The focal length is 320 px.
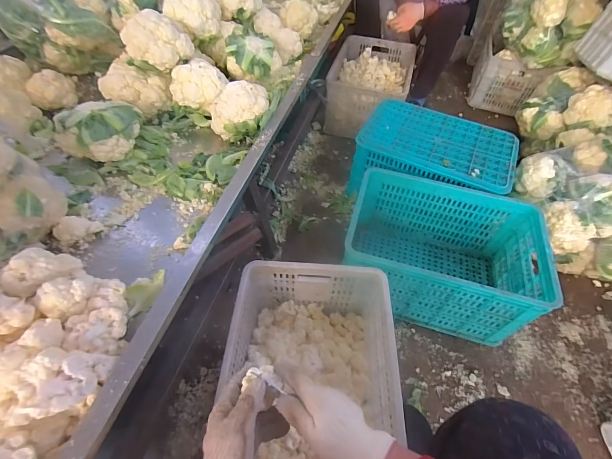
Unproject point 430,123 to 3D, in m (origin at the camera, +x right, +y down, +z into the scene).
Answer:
(0.453, -0.385, 1.173)

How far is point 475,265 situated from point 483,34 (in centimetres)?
158.4

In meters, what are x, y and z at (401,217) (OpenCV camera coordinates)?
(0.329, -0.040, 1.101)

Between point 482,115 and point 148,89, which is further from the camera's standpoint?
point 482,115

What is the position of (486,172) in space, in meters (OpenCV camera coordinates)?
(0.566, -0.179, 1.011)

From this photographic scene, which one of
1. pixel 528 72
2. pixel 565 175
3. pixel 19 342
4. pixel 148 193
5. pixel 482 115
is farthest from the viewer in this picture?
pixel 482 115

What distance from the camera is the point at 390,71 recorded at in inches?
59.75

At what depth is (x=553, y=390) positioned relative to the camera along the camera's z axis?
0.878 m

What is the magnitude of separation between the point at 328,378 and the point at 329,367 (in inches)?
0.99

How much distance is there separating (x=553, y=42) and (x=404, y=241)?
114.2cm

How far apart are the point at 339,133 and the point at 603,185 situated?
993mm

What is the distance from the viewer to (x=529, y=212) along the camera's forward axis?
894 mm

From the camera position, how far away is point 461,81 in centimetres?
208.7

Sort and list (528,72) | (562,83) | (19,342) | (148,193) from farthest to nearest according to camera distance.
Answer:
(528,72), (562,83), (148,193), (19,342)

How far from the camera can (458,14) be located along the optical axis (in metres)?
1.364

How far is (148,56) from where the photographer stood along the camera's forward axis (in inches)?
33.98

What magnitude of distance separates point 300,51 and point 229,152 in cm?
53.4

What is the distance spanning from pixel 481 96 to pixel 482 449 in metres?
1.757

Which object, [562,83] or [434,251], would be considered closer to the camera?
[434,251]

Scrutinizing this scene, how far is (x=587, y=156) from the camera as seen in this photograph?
1.078m

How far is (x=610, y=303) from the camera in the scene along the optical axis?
1.036m

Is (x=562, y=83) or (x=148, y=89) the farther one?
(x=562, y=83)

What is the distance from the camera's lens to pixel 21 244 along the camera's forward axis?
609 mm
